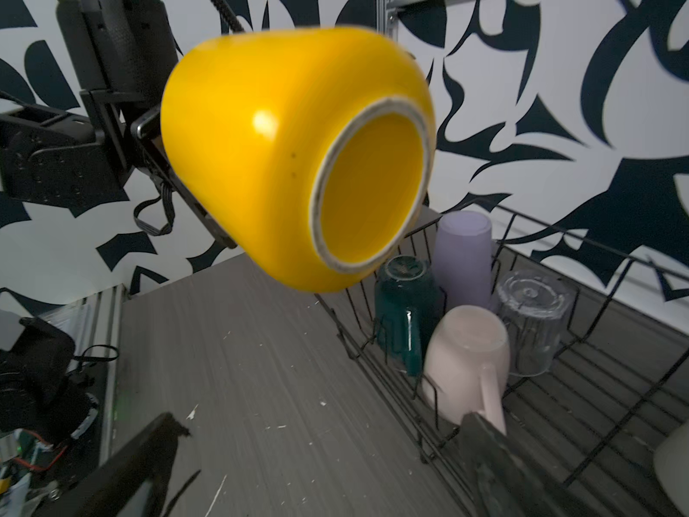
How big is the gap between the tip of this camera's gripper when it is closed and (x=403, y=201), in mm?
76

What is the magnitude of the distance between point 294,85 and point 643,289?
612mm

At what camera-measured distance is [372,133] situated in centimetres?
8.0

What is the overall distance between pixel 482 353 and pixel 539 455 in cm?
14.2

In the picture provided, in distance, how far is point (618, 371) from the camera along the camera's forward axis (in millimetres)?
379

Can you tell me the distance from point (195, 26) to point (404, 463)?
0.70 metres

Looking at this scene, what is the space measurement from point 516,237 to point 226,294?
1.927ft

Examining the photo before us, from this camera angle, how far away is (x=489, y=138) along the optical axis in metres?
0.59

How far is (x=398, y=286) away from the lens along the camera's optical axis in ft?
1.08

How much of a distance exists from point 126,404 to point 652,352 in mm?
705

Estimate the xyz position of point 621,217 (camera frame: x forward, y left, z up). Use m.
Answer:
(0.465, -0.406, 0.057)

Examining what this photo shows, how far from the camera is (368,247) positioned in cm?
10.1

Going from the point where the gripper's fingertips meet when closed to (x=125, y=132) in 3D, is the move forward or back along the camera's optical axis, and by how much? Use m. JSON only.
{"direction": "forward", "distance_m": 0.126}

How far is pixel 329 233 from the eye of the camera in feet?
0.28

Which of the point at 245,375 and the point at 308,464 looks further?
the point at 245,375

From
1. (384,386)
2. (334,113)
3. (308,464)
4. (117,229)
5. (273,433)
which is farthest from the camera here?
(117,229)

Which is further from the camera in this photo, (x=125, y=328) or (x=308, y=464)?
(x=125, y=328)

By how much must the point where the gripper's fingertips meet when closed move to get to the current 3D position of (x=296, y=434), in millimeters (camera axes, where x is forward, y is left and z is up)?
(252, 51, -149)

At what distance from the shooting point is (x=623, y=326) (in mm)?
432

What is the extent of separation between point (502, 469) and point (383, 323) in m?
0.28

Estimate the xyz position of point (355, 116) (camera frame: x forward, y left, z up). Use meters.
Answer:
(0.072, -0.002, 0.032)

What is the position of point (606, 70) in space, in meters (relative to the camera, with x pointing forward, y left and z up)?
(0.426, -0.350, 0.237)

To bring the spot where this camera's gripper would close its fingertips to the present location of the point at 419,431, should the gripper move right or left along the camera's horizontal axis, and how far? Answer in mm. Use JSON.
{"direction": "right", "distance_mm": 91}

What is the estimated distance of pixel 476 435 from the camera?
95mm

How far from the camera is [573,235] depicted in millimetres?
472

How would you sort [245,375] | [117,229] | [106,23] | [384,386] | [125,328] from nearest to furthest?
[106,23] < [384,386] < [245,375] < [125,328] < [117,229]

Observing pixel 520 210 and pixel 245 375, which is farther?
pixel 520 210
